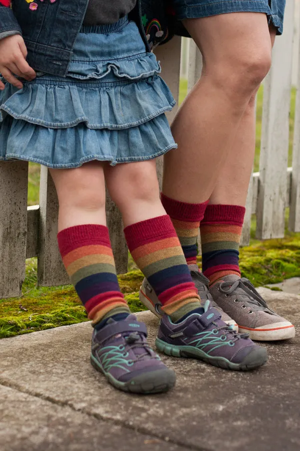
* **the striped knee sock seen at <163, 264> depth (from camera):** 1.52 m.
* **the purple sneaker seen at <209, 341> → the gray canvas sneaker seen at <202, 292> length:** 0.18 m.
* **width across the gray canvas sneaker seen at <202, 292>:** 0.11 m.
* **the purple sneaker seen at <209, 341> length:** 0.18 m.
